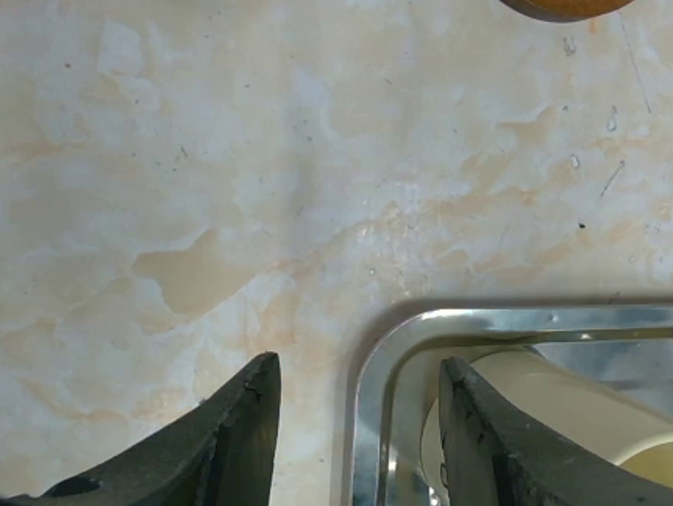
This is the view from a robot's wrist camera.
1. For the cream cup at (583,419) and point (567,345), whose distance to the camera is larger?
point (567,345)
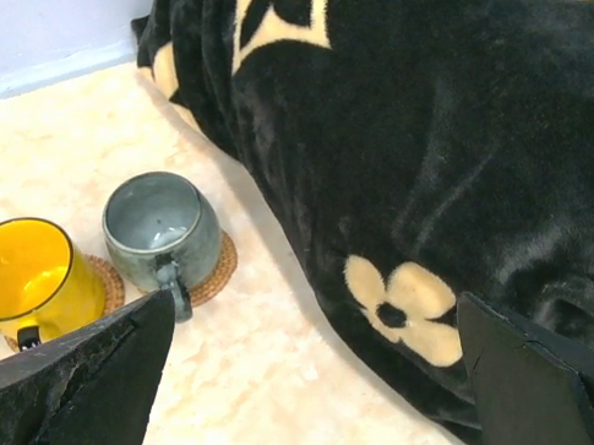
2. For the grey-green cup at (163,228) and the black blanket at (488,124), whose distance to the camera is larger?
the grey-green cup
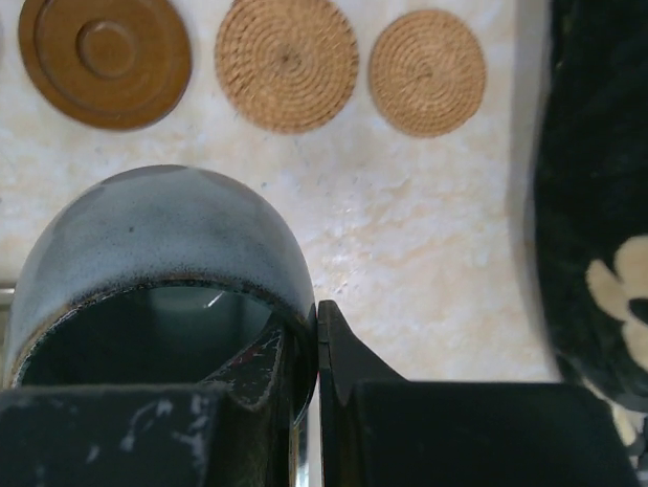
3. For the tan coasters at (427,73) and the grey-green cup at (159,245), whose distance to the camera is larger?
the tan coasters
